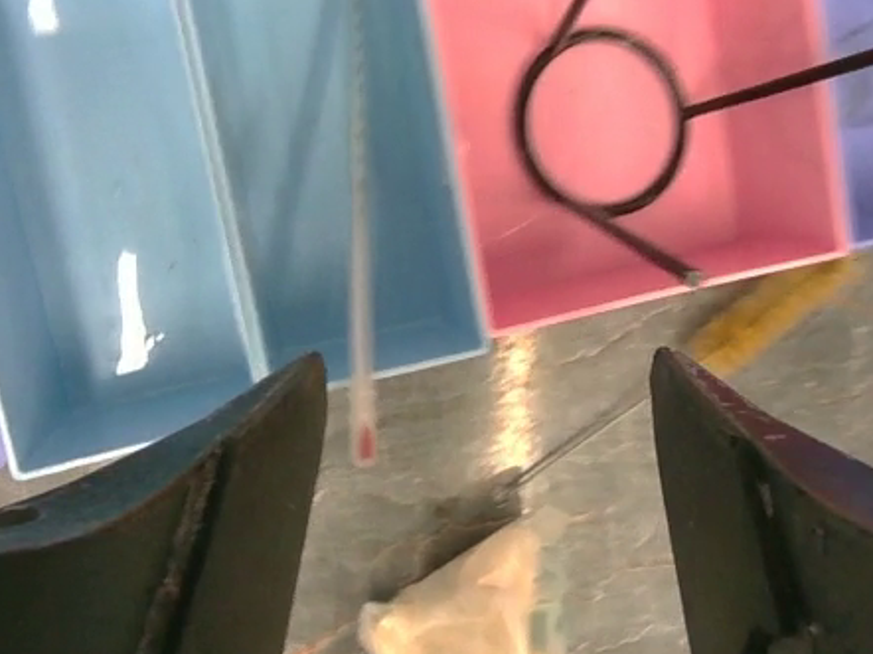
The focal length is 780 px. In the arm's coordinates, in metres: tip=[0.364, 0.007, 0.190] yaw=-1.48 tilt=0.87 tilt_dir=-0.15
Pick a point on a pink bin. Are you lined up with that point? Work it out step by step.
Pink bin: pixel (743, 32)
Where the gripper would land if lowered vertically: (379, 300)
Error right in the picture ≈ 0.154 m
Error up in the picture ≈ 0.113 m
Picture right, in the arm's axes = (cos(yaw), sin(yaw)) = (cos(-1.48), sin(-1.48)) = (0.091, -0.996)
Picture up, in the arm's axes = (-sin(yaw), cos(yaw)) = (0.996, 0.091)
Move = error right × picture right + error up × picture up = 0.154 × (0.091, -0.996) + 0.113 × (0.996, 0.091) = (0.127, -0.143) m
New position = tip + move = (0.364, 0.007) + (0.127, -0.143) = (0.491, -0.136) m
Distance to move = √(0.127² + (-0.143)²) = 0.191 m
Lined up (within 0.02 m)? 0.191 ≥ 0.02, so no
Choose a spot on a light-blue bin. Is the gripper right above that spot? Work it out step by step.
Light-blue bin: pixel (279, 93)
Where the gripper would land if lowered vertically: (379, 300)
Error right in the picture ≈ -0.038 m
Error up in the picture ≈ 0.082 m
Picture right, in the arm's axes = (cos(yaw), sin(yaw)) = (cos(-1.48), sin(-1.48)) = (0.091, -0.996)
Picture up, in the arm's axes = (-sin(yaw), cos(yaw)) = (0.996, 0.091)
Move = error right × picture right + error up × picture up = -0.038 × (0.091, -0.996) + 0.082 × (0.996, 0.091) = (0.078, 0.045) m
New position = tip + move = (0.364, 0.007) + (0.078, 0.045) = (0.442, 0.052) m
Distance to move = √(0.078² + 0.045²) = 0.090 m
Lined up (within 0.02 m)? 0.090 ≥ 0.02, so no
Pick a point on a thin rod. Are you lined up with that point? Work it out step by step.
Thin rod: pixel (358, 190)
Where the gripper would land if lowered vertically: (379, 300)
Error right in the picture ≈ -0.008 m
Error up in the picture ≈ 0.044 m
Picture right, in the arm's axes = (cos(yaw), sin(yaw)) = (cos(-1.48), sin(-1.48)) = (0.091, -0.996)
Picture up, in the arm's axes = (-sin(yaw), cos(yaw)) = (0.996, 0.091)
Move = error right × picture right + error up × picture up = -0.008 × (0.091, -0.996) + 0.044 × (0.996, 0.091) = (0.043, 0.012) m
New position = tip + move = (0.364, 0.007) + (0.043, 0.012) = (0.407, 0.019) m
Distance to move = √(0.043² + 0.012²) = 0.045 m
Lined up (within 0.02 m)? 0.045 ≥ 0.02, so no
